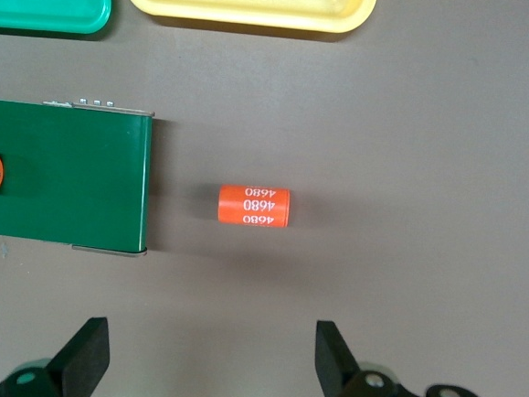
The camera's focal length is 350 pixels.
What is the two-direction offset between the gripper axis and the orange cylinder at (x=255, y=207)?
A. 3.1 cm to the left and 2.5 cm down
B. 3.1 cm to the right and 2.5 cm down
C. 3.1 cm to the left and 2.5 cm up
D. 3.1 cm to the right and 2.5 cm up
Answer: D
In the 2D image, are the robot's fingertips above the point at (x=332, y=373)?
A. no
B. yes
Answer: B
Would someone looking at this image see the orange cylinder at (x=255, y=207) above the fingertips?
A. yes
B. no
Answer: A
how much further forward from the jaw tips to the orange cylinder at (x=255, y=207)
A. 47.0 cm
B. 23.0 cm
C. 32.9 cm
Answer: B
